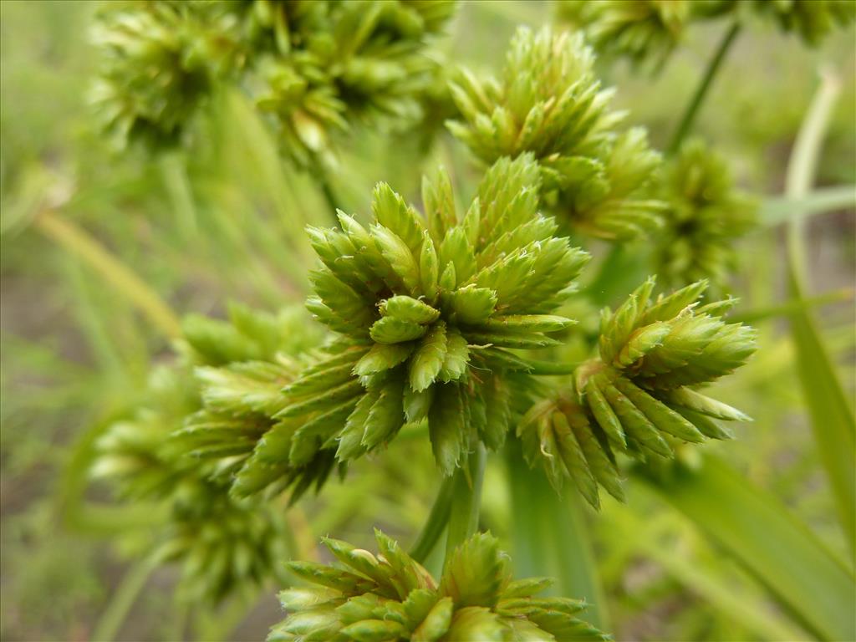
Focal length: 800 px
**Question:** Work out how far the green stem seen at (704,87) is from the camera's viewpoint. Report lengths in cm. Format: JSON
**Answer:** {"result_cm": 8.6}

